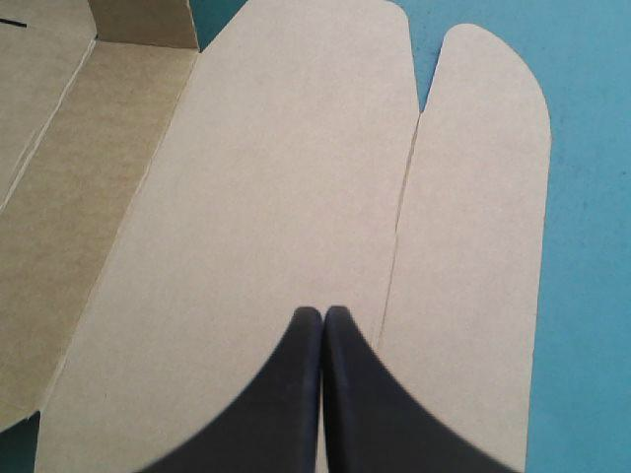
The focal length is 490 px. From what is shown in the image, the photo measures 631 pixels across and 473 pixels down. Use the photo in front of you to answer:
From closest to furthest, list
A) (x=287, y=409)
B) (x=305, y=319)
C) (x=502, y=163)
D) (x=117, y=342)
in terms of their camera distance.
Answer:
(x=287, y=409), (x=305, y=319), (x=117, y=342), (x=502, y=163)

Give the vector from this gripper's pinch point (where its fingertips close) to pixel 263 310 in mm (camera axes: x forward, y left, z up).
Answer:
(200, 35, -32)

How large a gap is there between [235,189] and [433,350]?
0.176m

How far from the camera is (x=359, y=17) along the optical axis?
1.395 feet

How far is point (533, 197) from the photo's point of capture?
36.0 centimetres

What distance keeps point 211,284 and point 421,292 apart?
0.142m

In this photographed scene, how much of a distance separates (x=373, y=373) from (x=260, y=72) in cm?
34.8

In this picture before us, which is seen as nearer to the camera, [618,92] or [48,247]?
[48,247]

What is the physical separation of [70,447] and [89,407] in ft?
0.076

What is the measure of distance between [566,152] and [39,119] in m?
0.402

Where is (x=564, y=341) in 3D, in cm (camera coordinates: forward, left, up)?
(32.0, -16.3, -8.3)

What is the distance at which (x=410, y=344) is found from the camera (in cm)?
31.7

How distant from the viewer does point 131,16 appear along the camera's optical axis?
38.3 cm

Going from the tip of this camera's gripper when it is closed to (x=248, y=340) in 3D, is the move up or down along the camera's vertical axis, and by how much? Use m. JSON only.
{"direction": "down", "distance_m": 0.050}

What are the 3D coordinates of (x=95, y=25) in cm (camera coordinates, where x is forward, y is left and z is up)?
(41.2, 18.4, 15.8)

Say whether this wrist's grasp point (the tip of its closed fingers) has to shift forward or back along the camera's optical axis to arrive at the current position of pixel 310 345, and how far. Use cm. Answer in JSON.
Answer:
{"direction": "back", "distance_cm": 2.5}

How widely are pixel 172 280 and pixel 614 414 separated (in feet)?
0.963

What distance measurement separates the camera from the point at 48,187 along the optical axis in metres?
0.352

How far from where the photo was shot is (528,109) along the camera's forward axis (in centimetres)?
39.0

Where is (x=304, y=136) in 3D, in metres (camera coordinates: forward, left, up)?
(0.377, 0.008, 0.060)

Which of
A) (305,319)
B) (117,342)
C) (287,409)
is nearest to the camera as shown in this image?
(287,409)

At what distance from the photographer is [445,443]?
0.066m

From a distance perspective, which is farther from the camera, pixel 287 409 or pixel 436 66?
pixel 436 66

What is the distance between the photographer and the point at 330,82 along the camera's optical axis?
0.398m

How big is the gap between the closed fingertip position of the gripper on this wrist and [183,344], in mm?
214

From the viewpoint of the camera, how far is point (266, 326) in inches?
12.51

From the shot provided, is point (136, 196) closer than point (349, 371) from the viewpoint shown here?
No
